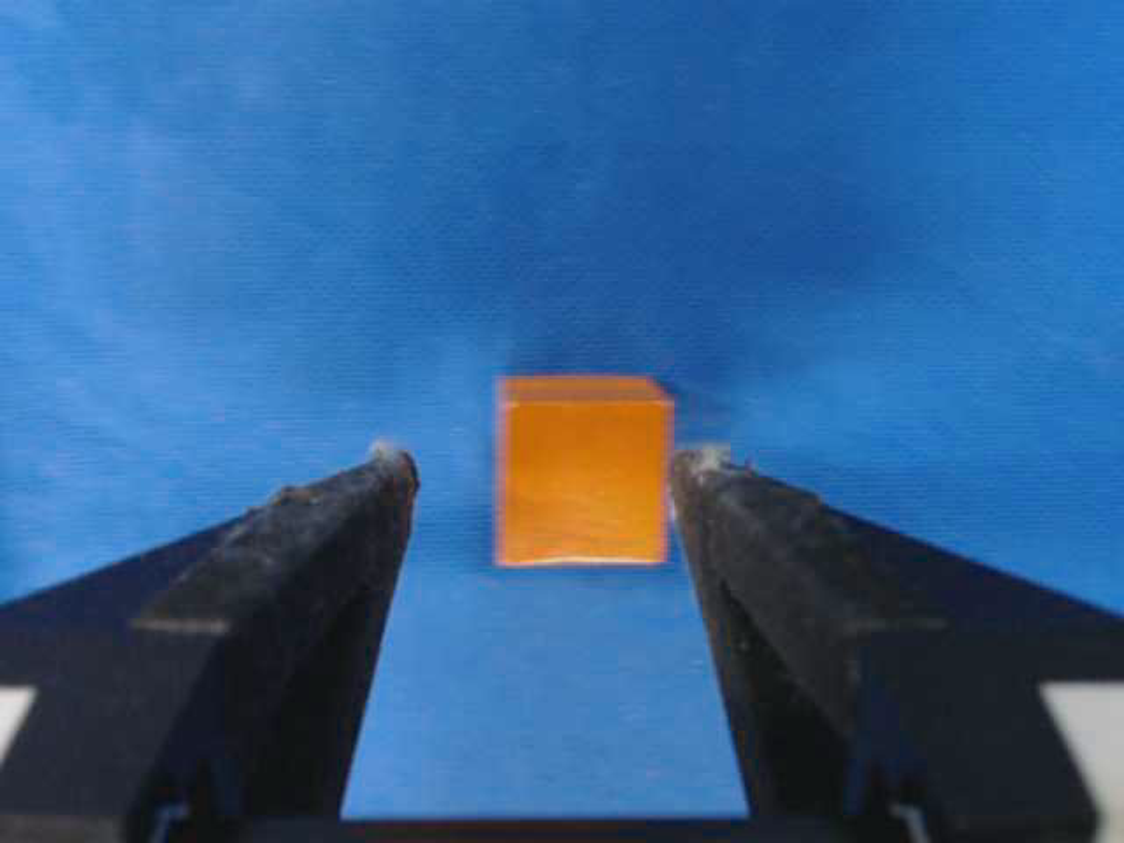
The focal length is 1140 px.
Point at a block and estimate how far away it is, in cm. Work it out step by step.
Location: (580, 469)
Edge pixels: (584, 374), (584, 564)
Size in the image = 564 − 374 = 190 px
True size ≈ 3.1 cm
Distance = focal length × true size ÷ size in the image = 1140 × 3.1 ÷ 190 = 18.6 cm
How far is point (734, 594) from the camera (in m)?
0.133
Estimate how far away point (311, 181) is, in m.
0.182
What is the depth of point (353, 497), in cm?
13.3
